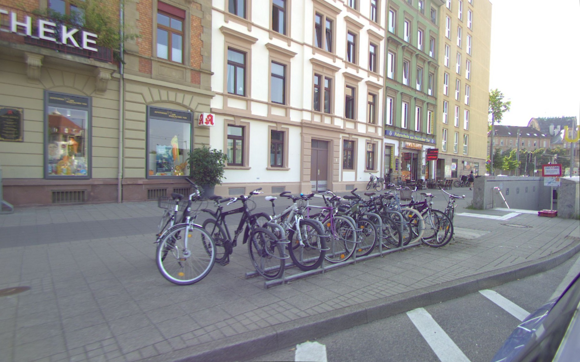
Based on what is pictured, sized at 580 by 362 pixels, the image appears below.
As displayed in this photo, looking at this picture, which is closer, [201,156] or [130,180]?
[130,180]

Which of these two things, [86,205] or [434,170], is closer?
[86,205]

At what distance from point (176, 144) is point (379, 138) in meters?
15.0

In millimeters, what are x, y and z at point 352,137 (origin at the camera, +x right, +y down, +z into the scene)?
(4422, -2586, 20027)

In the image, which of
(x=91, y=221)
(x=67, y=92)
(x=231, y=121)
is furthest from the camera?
(x=231, y=121)

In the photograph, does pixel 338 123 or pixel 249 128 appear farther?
pixel 338 123

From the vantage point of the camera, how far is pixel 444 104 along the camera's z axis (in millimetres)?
29174

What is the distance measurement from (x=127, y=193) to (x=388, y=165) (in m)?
18.7

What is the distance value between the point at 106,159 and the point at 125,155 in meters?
0.63

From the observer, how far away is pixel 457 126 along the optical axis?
103 ft

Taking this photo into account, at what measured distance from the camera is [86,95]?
10250mm

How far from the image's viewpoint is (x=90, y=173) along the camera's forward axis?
34.3 feet

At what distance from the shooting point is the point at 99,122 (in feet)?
34.5

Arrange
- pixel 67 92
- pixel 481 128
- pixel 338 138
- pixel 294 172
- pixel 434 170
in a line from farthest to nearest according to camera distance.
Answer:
pixel 481 128
pixel 434 170
pixel 338 138
pixel 294 172
pixel 67 92

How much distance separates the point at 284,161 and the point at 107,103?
8615 millimetres

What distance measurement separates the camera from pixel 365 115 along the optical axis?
20925 mm

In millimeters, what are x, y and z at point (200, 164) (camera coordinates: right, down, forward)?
(-3337, -501, 11708)

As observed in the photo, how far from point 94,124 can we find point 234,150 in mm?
5797

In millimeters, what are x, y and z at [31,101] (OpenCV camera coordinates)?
(-7914, -2275, 9314)

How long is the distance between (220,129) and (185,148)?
1.77m

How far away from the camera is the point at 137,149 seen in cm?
1124

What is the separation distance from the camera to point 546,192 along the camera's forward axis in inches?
746

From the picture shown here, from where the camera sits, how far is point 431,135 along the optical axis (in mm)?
27805
